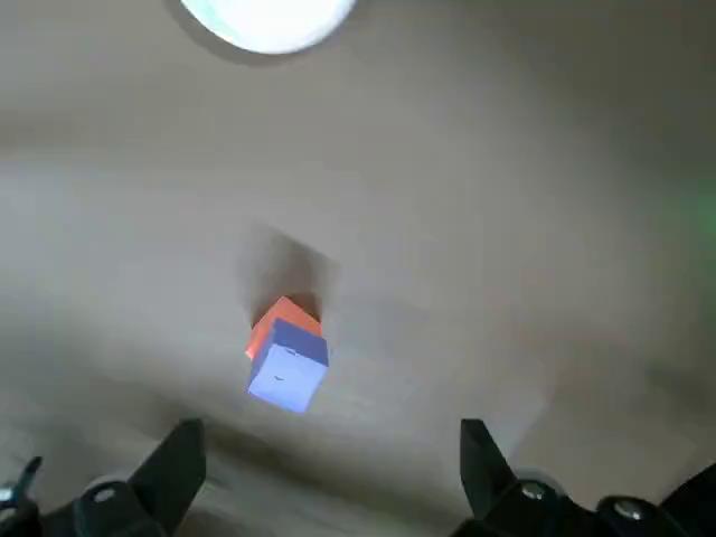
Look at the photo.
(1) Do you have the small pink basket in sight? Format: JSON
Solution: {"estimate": false}
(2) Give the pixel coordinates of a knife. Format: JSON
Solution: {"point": null}
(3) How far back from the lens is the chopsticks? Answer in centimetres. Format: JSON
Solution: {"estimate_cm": null}
(4) Looking at this photo, what's the depth of the spot at column 555, row 338? Answer in centimetres. Format: JSON
Solution: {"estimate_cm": 57.9}
(5) The purple block is how far from the camera? Answer in centimetres. Format: JSON
Solution: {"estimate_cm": 40.9}
(6) Quick one: depth of the spot at column 440, row 110? Answer in centimetres. Format: JSON
Solution: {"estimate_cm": 47.3}
